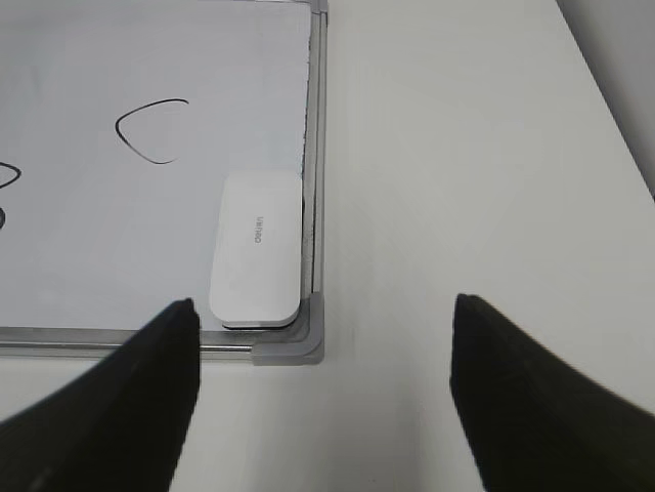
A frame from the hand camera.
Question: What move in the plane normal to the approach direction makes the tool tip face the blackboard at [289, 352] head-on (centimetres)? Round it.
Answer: left: 2 centimeters; down: 14 centimeters

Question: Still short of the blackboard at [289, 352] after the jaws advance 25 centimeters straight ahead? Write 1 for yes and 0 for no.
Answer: 0

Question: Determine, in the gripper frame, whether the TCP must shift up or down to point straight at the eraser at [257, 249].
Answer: down

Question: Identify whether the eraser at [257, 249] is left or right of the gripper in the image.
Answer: left

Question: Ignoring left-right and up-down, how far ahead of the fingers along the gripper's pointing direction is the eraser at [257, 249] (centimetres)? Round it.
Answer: 24 centimeters

